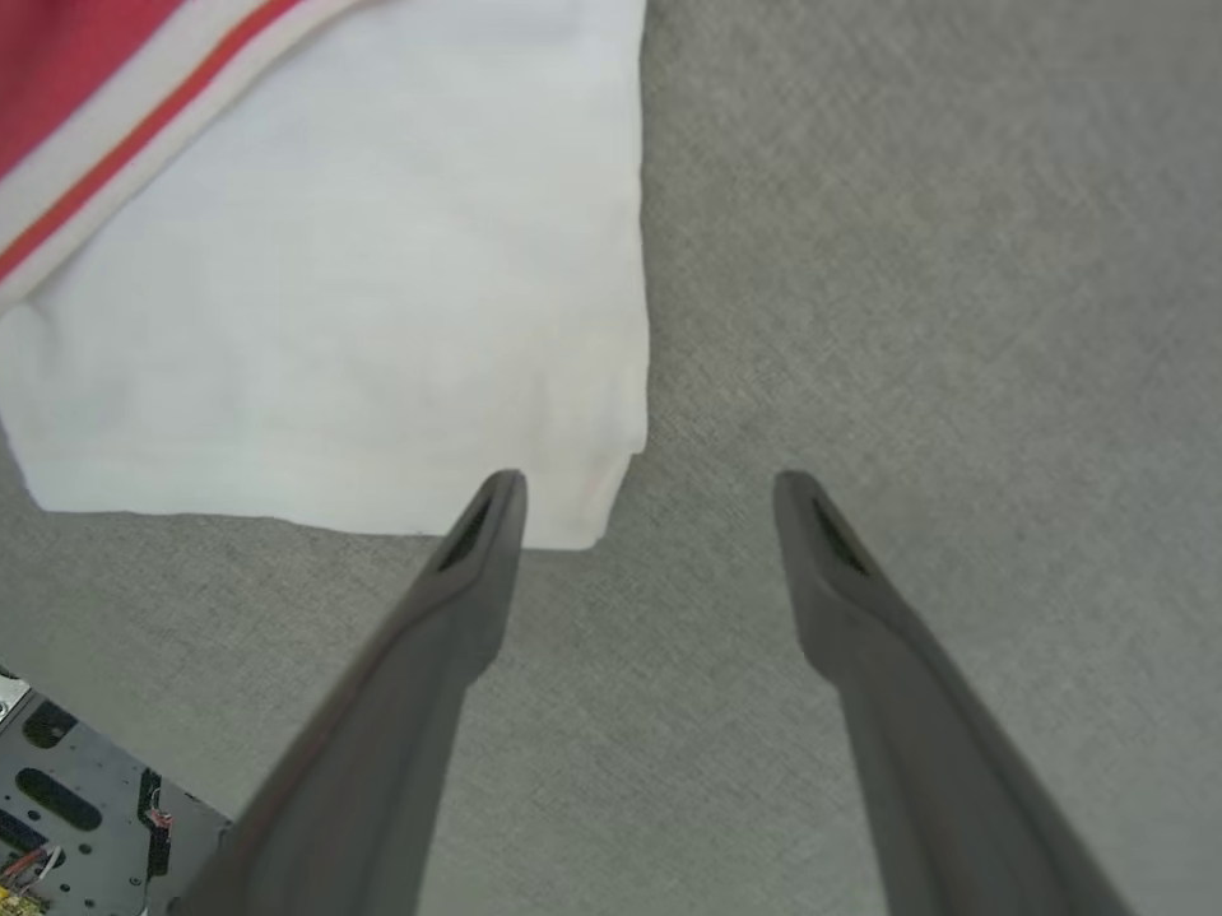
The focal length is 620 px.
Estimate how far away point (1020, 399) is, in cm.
15.7
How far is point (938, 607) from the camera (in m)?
0.170
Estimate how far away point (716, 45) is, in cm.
12.6
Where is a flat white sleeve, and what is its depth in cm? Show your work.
Location: (335, 320)
Edges: (54, 275), (642, 275)
Size in pixels = 642 - 54 = 588 px
Physical size ≈ 12.5 cm
Distance from the camera = focal length × physical size / size in pixels = 620 × 12.5 / 588 = 13.2 cm
